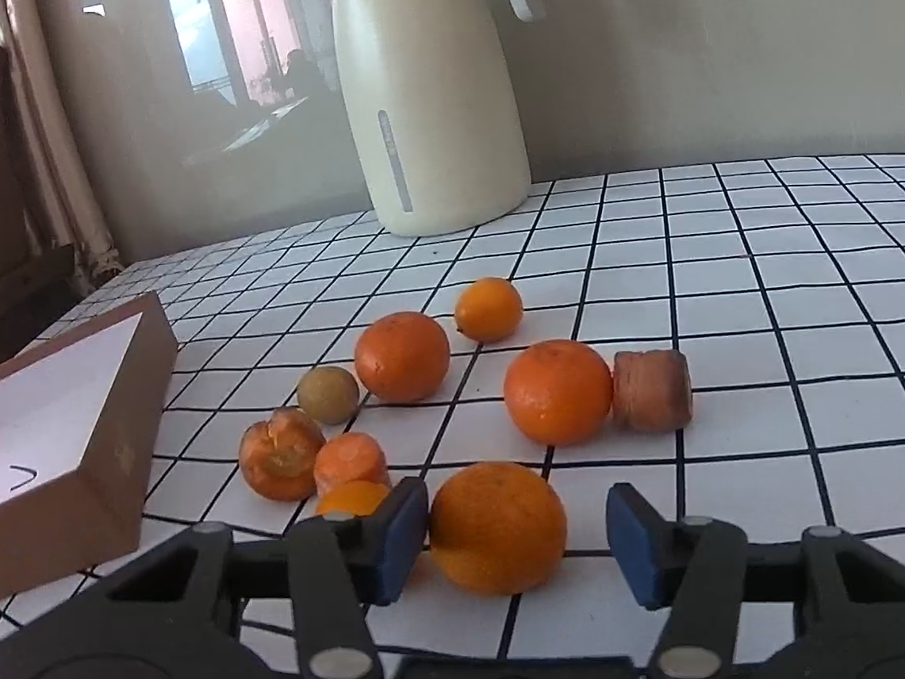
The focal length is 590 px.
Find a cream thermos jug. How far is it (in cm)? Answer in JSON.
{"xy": [427, 93], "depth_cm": 39.2}
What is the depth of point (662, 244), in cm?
35.1
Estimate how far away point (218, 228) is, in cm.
65.2
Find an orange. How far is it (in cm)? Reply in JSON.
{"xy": [498, 523], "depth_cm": 15.2}
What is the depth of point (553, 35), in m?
0.472
